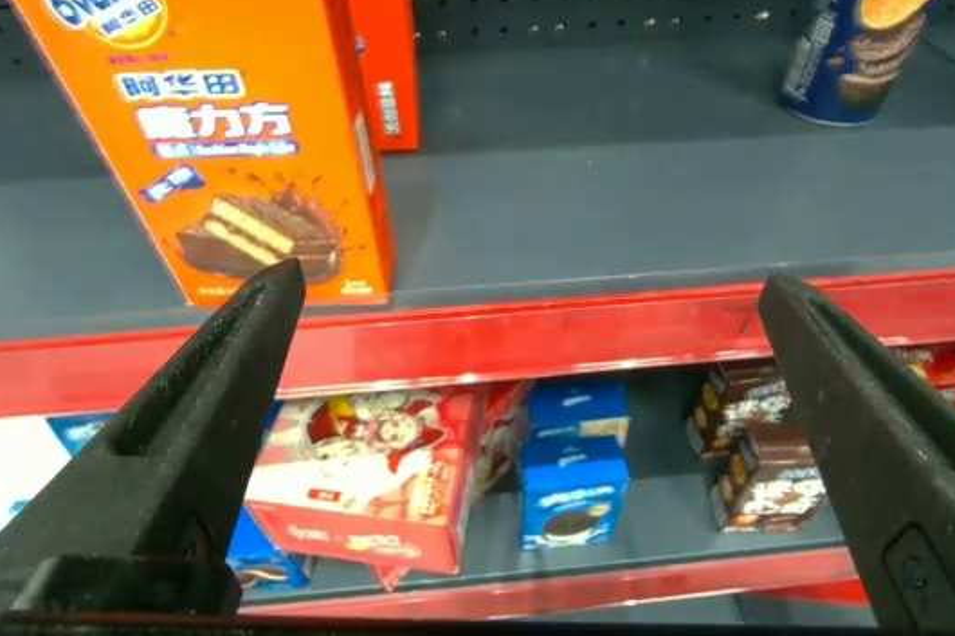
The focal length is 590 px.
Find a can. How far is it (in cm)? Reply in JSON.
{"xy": [858, 40], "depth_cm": 35.8}
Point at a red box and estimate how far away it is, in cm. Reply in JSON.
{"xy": [363, 474], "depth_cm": 37.7}
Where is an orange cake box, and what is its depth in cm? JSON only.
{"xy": [209, 78], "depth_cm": 19.4}
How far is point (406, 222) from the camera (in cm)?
31.7
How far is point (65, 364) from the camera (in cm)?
26.3
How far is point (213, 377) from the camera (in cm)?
9.3
